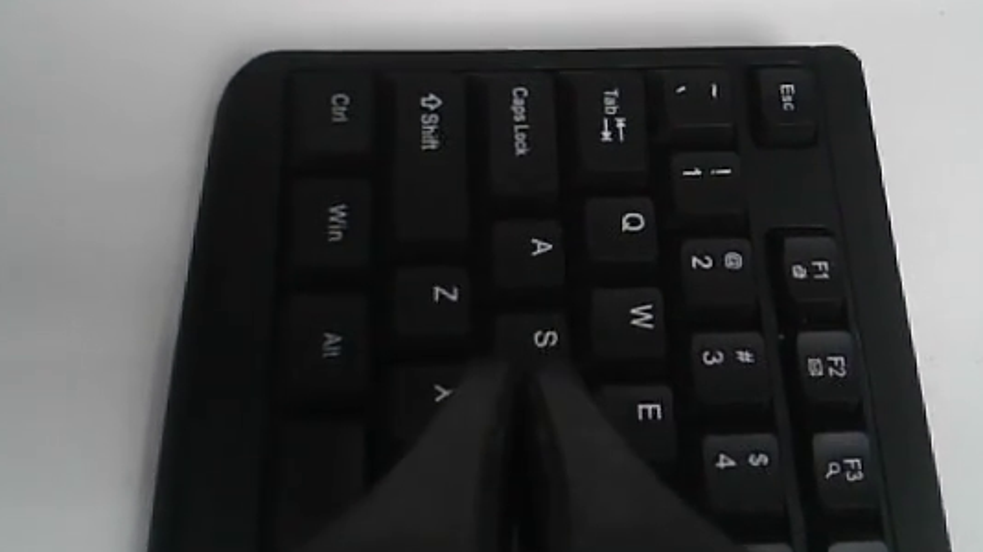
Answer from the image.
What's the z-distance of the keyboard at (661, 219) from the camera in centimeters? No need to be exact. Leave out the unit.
18

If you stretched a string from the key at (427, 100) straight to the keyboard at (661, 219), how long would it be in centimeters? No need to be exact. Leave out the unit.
5

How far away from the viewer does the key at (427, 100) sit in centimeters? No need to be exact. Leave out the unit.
19

